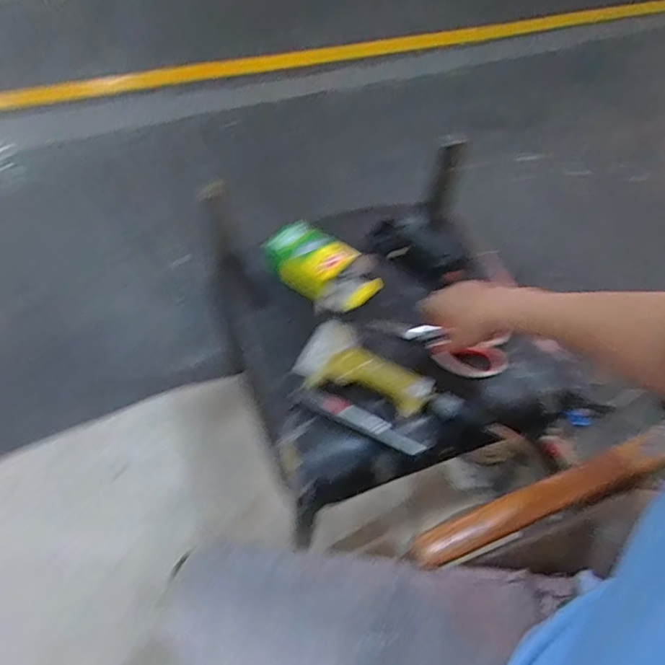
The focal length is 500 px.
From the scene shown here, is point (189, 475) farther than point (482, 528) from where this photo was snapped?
Yes

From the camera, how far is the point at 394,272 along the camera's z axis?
2.612ft

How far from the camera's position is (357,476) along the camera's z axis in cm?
65.0

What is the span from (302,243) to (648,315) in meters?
0.464

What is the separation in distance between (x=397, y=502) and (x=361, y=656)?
22.92 inches

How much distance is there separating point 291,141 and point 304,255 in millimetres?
1003

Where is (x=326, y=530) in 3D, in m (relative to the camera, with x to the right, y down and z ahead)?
(-0.012, 0.391, 0.980)

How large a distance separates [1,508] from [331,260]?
84.2 cm

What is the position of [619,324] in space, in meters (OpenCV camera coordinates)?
(0.290, -0.008, 0.502)

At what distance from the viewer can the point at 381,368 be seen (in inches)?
26.34

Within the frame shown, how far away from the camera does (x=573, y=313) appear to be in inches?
20.71

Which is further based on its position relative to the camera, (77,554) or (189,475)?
(189,475)

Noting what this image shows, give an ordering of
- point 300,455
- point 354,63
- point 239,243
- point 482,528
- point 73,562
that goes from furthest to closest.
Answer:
1. point 354,63
2. point 73,562
3. point 239,243
4. point 300,455
5. point 482,528

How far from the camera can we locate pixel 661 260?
1148mm

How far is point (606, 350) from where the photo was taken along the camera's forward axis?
0.531 meters

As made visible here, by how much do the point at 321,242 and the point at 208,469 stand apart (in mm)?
599

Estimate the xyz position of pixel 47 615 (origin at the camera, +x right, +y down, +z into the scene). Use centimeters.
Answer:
(-52.6, 52.3, 91.8)

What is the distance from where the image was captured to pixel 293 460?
2.086 ft

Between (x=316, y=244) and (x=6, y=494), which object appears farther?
(x=6, y=494)

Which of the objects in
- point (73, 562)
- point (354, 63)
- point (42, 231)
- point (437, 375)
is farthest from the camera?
point (354, 63)

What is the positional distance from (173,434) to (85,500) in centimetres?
21.8

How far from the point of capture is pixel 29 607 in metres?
0.919

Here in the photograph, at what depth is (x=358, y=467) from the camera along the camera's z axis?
646 millimetres
